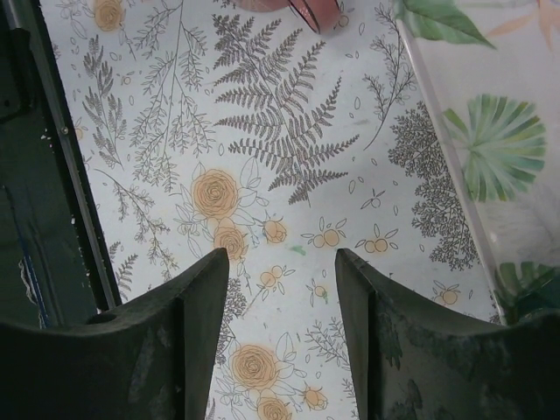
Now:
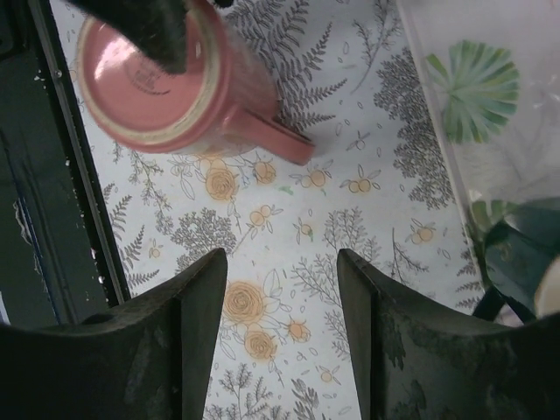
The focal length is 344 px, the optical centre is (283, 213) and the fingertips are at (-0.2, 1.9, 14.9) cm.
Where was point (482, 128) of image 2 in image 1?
[507, 185]
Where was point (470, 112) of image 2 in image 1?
[493, 169]
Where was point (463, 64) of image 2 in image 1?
[483, 119]
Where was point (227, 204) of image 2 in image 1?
[236, 265]
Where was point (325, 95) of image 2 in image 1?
[336, 152]
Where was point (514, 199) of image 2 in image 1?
[547, 260]
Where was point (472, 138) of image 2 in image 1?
[497, 196]
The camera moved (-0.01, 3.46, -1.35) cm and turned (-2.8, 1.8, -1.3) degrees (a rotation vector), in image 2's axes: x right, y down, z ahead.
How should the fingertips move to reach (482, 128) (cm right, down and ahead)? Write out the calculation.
Match in image 1: (507, 185)
Lens distortion: small
Without the rotation = (507, 185) rotated by (2.8, -1.8, 1.3) degrees = (494, 174)
Shift in y = 174 − 128 = 46 px
Pixels from centre = 174 − 213 = -39 px
Depth = (focal length × move down − pixels from centre × move ahead) ÷ shift = (344 × 3.46 − (-39) × (-1.35)) ÷ 46 = (1190.24 − 52.65) ÷ 46 = 1137.59 ÷ 46 = 24.7 cm
Right of the camera ≈ 14.4 cm
Down from the camera ≈ -6.2 cm
Offset = (right, down, depth) − fingertips = (14.4, -6.2, 24.7) − (-0.2, 1.9, 14.9) = (14.6, -8.1, 9.8) cm
If I closed now, would that point be between the fingertips? no
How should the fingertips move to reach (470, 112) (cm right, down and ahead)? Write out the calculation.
Match in image 1: (493, 169)
Lens distortion: small
Without the rotation = (493, 169) rotated by (2.8, -1.8, 1.3) degrees = (481, 157)
Shift in y = 157 − 112 = 45 px
Pixels from centre = 157 − 213 = -56 px
Depth = (focal length × move down − pixels from centre × move ahead) ÷ shift = (344 × 3.46 − (-56) × (-1.35)) ÷ 45 = (1190.24 − 75.6) ÷ 45 = 1114.64 ÷ 45 = 24.8 cm
Right of the camera ≈ 13.7 cm
Down from the camera ≈ -7.4 cm
Offset = (right, down, depth) − fingertips = (13.7, -7.4, 24.8) − (-0.2, 1.9, 14.9) = (13.9, -9.3, 9.9) cm
If I closed now, would that point be between the fingertips? no
